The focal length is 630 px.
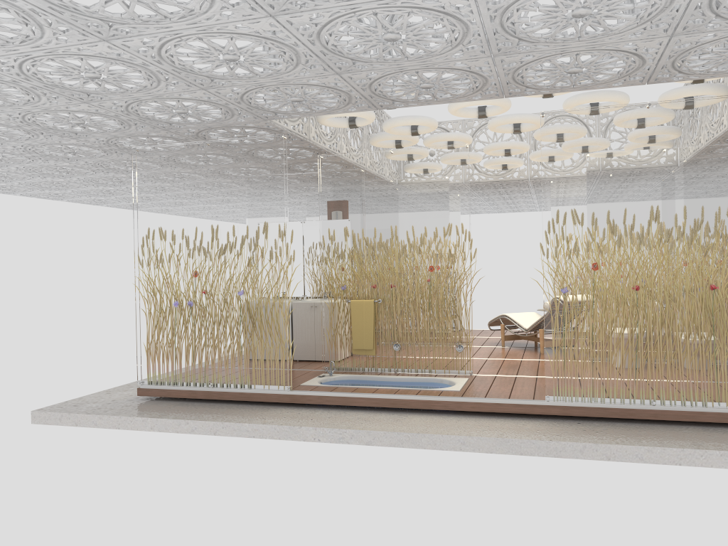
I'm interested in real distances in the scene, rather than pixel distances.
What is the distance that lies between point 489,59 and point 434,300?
3129 mm

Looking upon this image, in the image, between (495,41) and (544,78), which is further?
(544,78)

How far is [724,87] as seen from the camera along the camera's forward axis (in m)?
6.66

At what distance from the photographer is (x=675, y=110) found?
5.33 meters

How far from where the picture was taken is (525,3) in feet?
12.3

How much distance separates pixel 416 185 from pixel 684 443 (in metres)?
3.82

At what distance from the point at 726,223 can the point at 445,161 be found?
296 cm

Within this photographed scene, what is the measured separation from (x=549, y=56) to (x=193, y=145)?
12.3 feet

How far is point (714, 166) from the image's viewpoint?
5.25 meters

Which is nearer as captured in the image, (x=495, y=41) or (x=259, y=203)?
(x=495, y=41)

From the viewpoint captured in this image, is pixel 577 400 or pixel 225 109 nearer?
pixel 577 400

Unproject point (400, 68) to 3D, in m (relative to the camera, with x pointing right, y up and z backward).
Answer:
(0.29, 1.60, -4.92)

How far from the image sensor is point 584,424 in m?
5.52

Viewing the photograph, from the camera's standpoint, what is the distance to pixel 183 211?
671 centimetres

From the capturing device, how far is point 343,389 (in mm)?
6422

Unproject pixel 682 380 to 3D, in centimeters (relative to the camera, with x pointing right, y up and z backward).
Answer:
(270, -91, -535)

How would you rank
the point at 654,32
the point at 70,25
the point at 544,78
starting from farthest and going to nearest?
the point at 544,78, the point at 654,32, the point at 70,25

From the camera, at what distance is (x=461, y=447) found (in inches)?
206

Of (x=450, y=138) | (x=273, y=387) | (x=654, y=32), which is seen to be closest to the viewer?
(x=654, y=32)

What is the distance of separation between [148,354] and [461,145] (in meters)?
4.15

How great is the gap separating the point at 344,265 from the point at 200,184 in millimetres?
1919

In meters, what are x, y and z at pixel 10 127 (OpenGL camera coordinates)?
(-3.73, 1.53, -6.64)

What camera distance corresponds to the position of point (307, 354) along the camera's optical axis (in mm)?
8413
